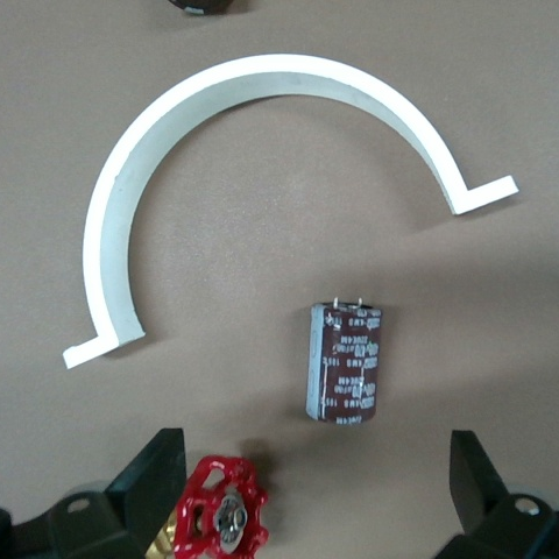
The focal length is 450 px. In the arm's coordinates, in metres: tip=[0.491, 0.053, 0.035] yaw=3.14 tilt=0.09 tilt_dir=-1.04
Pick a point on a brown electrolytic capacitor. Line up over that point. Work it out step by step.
Brown electrolytic capacitor: at (346, 360)
Where the gripper would land: (328, 417)
Gap right in the picture ≈ 0.011 m
Gap up in the picture ≈ 0.032 m
Picture right, in the arm's axes = (cos(yaw), sin(yaw)) = (cos(3.14), sin(3.14)) = (-1.000, 0.002)
Picture up, in the arm's axes = (-sin(yaw), cos(yaw)) = (-0.002, -1.000)
Move = gap right × picture right + gap up × picture up = 0.011 × (-1.000, 0.002) + 0.032 × (-0.002, -1.000) = (-0.011, -0.032) m
Target = tip + move = (0.491, 0.053) + (-0.011, -0.032) = (0.480, 0.021) m
Length of the move = √((-0.011)² + (-0.032)²) = 0.034 m
Lined up before the move (within 0.02 m)? 0.034 ≥ 0.02, so no
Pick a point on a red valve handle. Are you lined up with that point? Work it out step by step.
Red valve handle: at (220, 518)
Where the gripper would land: (328, 417)
Gap right in the picture ≈ -0.040 m
Gap up in the picture ≈ -0.029 m
Picture right, in the arm's axes = (cos(yaw), sin(yaw)) = (cos(3.14), sin(3.14)) = (-1.000, 0.002)
Picture up, in the arm's axes = (-sin(yaw), cos(yaw)) = (-0.002, -1.000)
Move = gap right × picture right + gap up × picture up = -0.040 × (-1.000, 0.002) + (-0.029) × (-0.002, -1.000) = (0.040, 0.029) m
Target = tip + move = (0.491, 0.053) + (0.040, 0.029) = (0.531, 0.082) m
Length of the move = √(0.040² + 0.029²) = 0.049 m
Lined up (within 0.02 m)? 0.049 ≥ 0.02, so no
